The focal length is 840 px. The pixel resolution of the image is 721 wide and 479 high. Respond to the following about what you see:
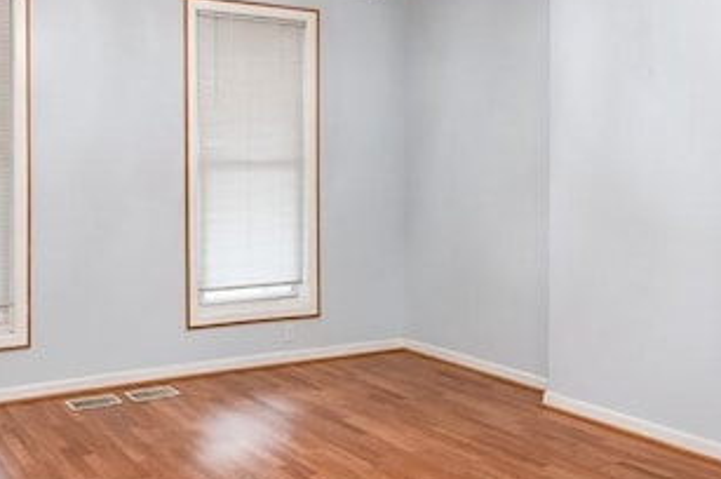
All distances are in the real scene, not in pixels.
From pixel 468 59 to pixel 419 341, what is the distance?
2039mm

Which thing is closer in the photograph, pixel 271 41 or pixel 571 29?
pixel 571 29

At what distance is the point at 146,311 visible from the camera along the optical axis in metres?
5.13

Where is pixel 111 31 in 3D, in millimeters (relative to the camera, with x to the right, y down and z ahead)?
(-1480, -1235, 4877)

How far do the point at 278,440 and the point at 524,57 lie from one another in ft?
8.89

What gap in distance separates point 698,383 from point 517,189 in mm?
1704

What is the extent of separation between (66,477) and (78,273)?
1526 millimetres

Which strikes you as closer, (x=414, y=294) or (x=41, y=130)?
(x=41, y=130)

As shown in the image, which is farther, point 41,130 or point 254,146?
point 254,146

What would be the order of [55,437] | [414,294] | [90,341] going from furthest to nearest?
[414,294] > [90,341] > [55,437]

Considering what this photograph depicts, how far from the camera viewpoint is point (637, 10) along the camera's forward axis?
4152 millimetres

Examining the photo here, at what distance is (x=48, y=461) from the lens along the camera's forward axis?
3821mm

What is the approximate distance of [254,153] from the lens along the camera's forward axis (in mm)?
5577

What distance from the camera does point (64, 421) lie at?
14.4 feet

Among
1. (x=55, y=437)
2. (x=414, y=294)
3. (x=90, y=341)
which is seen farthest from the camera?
(x=414, y=294)

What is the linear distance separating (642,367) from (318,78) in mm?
2828

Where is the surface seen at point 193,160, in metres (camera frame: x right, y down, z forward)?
(-1.05, -0.50, 5.23)

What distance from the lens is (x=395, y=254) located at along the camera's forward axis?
6230mm

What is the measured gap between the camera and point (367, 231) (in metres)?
6.09

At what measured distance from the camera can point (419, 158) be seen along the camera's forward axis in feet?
20.0

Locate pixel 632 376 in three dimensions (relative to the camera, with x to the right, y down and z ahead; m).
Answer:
(1.35, 0.67, 4.33)

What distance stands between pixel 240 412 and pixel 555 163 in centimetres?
219

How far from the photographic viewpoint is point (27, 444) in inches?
159
